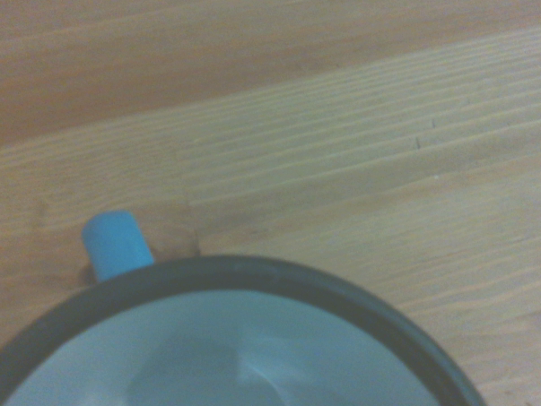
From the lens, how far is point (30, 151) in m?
0.19

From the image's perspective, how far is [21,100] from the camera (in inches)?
7.73

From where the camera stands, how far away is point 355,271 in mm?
178

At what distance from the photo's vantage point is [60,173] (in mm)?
186

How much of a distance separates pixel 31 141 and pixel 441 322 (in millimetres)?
150

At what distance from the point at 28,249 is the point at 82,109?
0.177ft

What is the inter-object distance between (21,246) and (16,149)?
36 mm

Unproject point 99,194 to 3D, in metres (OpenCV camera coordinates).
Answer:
(-0.058, -0.003, 0.184)

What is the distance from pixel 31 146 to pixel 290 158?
0.09 meters

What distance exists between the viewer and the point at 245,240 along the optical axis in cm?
18.0

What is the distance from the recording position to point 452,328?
0.17 meters

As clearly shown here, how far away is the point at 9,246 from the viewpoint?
6.89 inches

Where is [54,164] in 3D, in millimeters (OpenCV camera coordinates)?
(-74, -13, 187)

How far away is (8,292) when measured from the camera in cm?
16.9

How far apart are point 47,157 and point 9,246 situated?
3.3 centimetres

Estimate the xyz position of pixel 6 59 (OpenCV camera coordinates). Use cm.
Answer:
(-9.7, -5.3, 20.3)

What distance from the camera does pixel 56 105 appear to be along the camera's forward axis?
0.20 m
